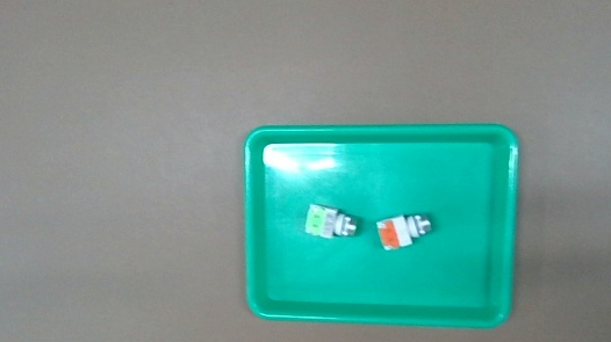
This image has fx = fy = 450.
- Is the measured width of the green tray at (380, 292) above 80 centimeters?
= nope
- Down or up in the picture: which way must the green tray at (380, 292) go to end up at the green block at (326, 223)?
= up
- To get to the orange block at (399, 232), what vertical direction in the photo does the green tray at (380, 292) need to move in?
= up
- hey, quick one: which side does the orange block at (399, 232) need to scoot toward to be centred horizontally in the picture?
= left
